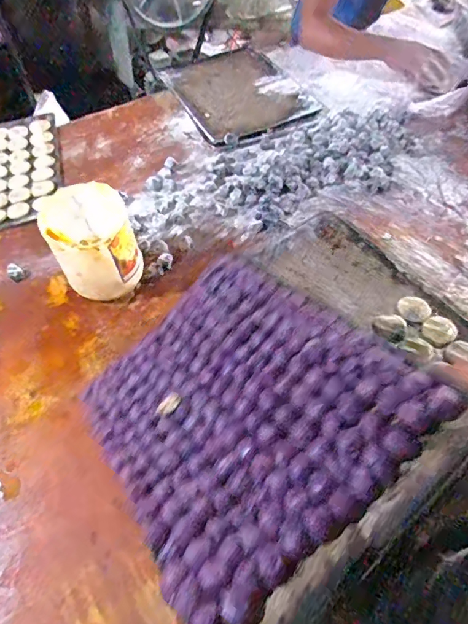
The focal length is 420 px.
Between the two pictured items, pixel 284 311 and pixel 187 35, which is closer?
pixel 284 311

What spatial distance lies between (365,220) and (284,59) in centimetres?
77.3

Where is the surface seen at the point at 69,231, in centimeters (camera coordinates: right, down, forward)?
(-31.7, -15.5, 81.5)

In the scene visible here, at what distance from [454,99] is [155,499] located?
3.960ft

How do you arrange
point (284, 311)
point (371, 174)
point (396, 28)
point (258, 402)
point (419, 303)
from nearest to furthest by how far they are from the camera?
point (258, 402)
point (284, 311)
point (419, 303)
point (371, 174)
point (396, 28)

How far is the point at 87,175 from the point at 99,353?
532 mm

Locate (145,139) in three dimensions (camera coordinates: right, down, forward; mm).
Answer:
(-238, -466, 1144)

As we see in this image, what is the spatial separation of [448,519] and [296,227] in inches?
24.83

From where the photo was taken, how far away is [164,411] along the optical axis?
1.756 feet

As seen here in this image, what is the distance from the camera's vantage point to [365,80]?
1.180m

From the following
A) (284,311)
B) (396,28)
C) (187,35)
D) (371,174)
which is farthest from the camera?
(187,35)

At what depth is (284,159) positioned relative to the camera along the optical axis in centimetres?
101.9

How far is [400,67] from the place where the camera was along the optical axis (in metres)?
1.104

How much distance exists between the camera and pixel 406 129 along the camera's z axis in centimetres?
107.7

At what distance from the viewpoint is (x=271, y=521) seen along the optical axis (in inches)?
15.58

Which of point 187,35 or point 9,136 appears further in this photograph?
point 187,35

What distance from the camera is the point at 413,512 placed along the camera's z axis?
0.371 meters

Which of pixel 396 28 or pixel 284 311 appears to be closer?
pixel 284 311

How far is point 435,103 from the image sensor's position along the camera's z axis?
1114 mm

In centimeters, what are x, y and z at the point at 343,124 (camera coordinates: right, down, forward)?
(27.7, -47.7, 107.8)

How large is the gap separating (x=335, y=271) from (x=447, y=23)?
116.1cm

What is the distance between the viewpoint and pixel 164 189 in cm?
100.6

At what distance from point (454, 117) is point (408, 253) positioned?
53.4 centimetres
